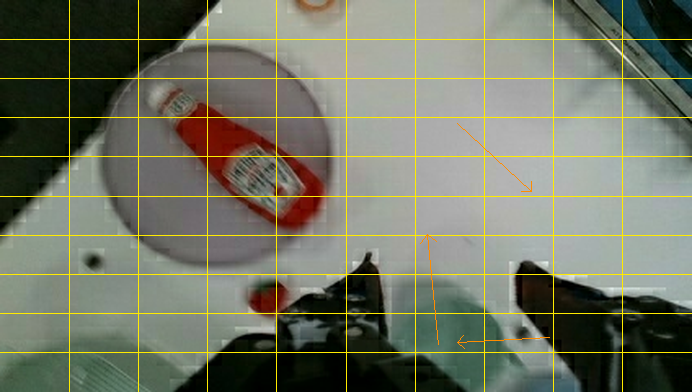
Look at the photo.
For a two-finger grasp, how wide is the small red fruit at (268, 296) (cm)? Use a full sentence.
From the image, the width of the small red fruit at (268, 296) is estimated at 4.5 centimetres.

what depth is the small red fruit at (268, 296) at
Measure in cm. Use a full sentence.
The small red fruit at (268, 296) has a depth from the camera of 58.4 centimetres.

